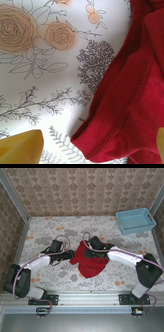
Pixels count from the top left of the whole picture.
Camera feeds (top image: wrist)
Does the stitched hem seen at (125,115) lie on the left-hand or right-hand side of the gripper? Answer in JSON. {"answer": "right"}
